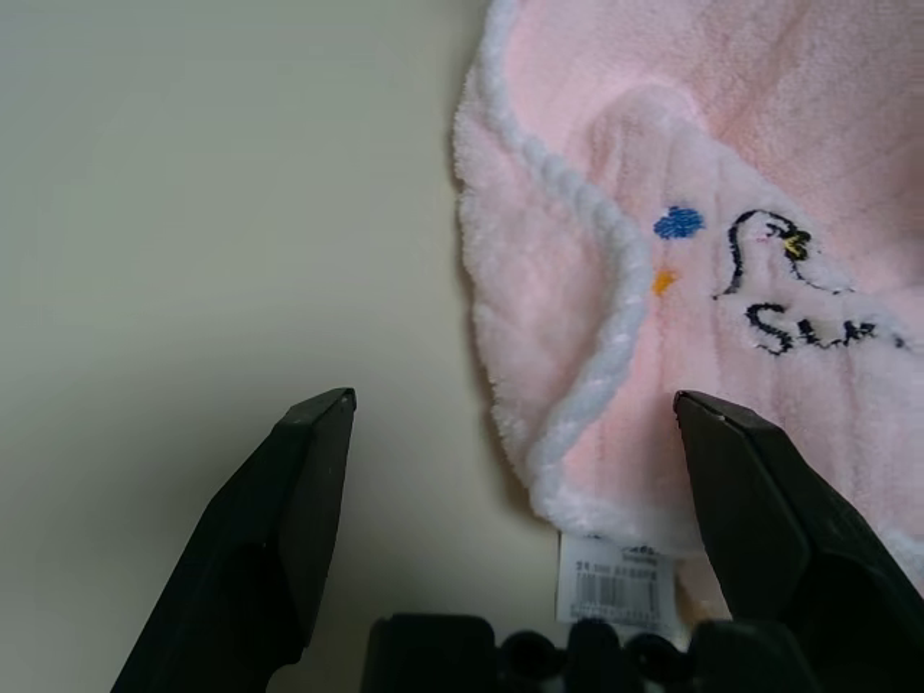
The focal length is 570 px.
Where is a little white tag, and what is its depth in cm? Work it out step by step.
Location: (620, 585)
Edge pixels: (557, 582), (675, 595)
Size in the image = √((675 - 557)² + (595 - 582)²) = 119 px
Real size ≈ 2.5 cm
Distance = focal length × real size / size in the image = 570 × 2.5 / 119 = 12.0 cm
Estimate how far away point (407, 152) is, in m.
0.17
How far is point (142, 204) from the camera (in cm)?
13.8
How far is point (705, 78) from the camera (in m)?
0.17
